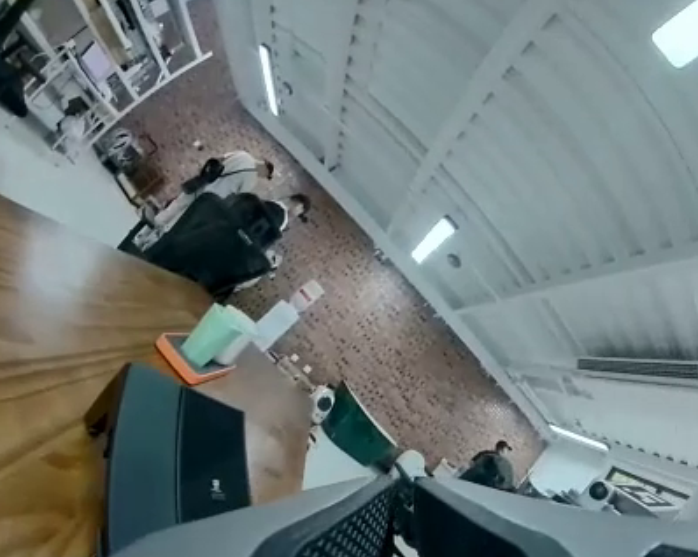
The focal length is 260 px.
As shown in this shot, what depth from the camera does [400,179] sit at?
3323 mm

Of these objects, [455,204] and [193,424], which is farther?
[455,204]

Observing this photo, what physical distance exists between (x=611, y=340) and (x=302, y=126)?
5.24 metres

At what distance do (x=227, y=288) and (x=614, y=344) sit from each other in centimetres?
331.3

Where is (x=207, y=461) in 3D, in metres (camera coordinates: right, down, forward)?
(-0.117, 0.132, 0.169)

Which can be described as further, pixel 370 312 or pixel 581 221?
pixel 370 312

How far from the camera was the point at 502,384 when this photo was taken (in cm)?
366.7

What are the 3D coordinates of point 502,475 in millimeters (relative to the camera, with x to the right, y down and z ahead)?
(867, 1150, 1093)

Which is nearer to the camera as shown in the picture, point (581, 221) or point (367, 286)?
point (581, 221)

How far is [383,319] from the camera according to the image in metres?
3.92

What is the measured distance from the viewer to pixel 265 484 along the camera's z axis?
30.3 centimetres

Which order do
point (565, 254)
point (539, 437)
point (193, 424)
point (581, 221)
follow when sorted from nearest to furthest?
point (193, 424)
point (581, 221)
point (565, 254)
point (539, 437)

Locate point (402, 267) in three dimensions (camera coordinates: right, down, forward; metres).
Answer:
(0.832, -0.195, 4.162)

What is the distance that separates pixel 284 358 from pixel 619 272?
12.229ft

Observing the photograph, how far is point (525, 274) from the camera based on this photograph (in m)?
2.45

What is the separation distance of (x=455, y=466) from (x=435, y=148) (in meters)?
4.41

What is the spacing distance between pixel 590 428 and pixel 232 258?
506.9 cm

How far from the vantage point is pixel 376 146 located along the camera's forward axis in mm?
3267

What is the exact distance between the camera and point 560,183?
1.57m

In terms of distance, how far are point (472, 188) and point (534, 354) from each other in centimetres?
252.6

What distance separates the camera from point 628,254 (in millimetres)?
1313

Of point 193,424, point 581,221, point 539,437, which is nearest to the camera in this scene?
point 193,424

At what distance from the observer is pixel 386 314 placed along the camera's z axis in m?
3.94
